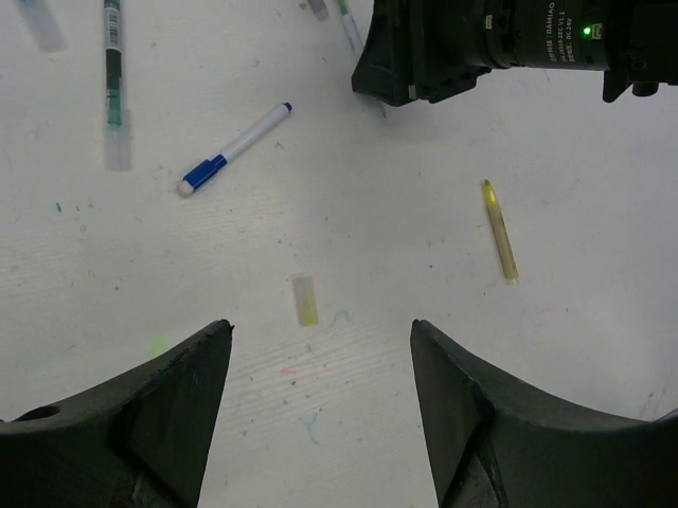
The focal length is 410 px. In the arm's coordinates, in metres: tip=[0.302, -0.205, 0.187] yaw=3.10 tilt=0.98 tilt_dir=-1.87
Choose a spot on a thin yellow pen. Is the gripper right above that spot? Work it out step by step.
Thin yellow pen: at (495, 216)
Spot straight below the gripper: (247, 309)
Gap right in the picture ~ 0.236 m
Gap up in the picture ~ 0.088 m
Picture right, in the arm's axes = (cos(yaw), sin(yaw)) = (cos(3.10), sin(3.10)) = (-0.999, 0.042)
Picture up, in the arm's axes = (-sin(yaw), cos(yaw)) = (-0.042, -0.999)
Move = gap right * picture right + gap up * picture up = 0.236 * (-0.999, 0.042) + 0.088 * (-0.042, -0.999) = (-0.239, -0.078) m
Target = tip + move = (0.302, -0.205) + (-0.239, -0.078) = (0.063, -0.283) m
Length of the move = sqrt((-0.239)**2 + (-0.078)**2) = 0.251 m
Lined up (within 0.02 m)? 0.251 >= 0.02, so no
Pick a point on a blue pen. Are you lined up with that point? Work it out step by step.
Blue pen: at (208, 168)
Spot straight below the gripper: (247, 309)
Gap right in the picture ~ -0.033 m
Gap up in the picture ~ 0.102 m
Picture right, in the arm's axes = (cos(yaw), sin(yaw)) = (cos(3.10), sin(3.10)) = (-0.999, 0.042)
Picture up, in the arm's axes = (-sin(yaw), cos(yaw)) = (-0.042, -0.999)
Move = gap right * picture right + gap up * picture up = -0.033 * (-0.999, 0.042) + 0.102 * (-0.042, -0.999) = (0.029, -0.103) m
Target = tip + move = (0.302, -0.205) + (0.029, -0.103) = (0.331, -0.308) m
Length of the move = sqrt(0.029**2 + (-0.103)**2) = 0.107 m
Lined up (within 0.02 m)? 0.107 >= 0.02, so no
